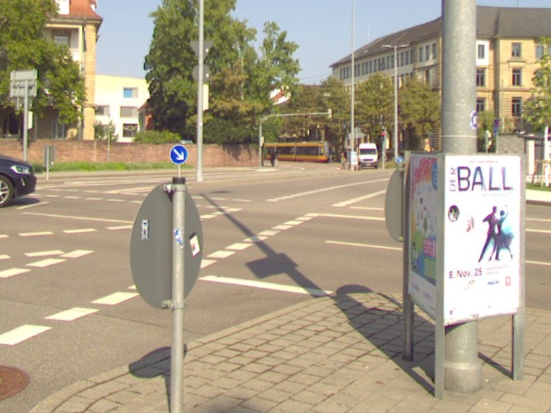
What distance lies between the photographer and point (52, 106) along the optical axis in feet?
235

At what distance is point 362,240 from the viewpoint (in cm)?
1089

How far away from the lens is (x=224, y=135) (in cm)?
7283

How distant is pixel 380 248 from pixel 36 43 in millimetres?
63227

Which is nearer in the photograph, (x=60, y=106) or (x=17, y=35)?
(x=17, y=35)

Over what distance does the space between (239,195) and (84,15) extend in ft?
203

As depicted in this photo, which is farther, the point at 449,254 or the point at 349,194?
the point at 349,194

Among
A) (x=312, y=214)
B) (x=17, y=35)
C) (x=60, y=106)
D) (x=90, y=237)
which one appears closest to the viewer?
(x=90, y=237)

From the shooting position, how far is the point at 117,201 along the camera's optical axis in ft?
56.7

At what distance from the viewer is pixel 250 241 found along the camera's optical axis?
1071 centimetres

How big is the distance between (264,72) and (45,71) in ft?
83.5

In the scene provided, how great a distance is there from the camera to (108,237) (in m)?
10.9

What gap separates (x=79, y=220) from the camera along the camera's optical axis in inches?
513

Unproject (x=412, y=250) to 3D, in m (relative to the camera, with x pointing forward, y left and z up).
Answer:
(10.10, -1.83, -0.55)

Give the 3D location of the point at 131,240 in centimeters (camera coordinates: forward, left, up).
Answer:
(1059, 212, -49)

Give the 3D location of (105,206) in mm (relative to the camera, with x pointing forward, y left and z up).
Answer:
(15951, 3794, -7)

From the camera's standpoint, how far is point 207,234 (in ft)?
37.5

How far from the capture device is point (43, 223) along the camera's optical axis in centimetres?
1262

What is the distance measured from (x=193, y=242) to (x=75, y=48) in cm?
6962

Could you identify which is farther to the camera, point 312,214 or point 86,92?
point 86,92

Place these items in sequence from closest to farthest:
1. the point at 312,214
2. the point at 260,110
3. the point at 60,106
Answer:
1. the point at 312,214
2. the point at 60,106
3. the point at 260,110

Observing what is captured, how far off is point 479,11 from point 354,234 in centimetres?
789

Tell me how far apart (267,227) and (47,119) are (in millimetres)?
67335
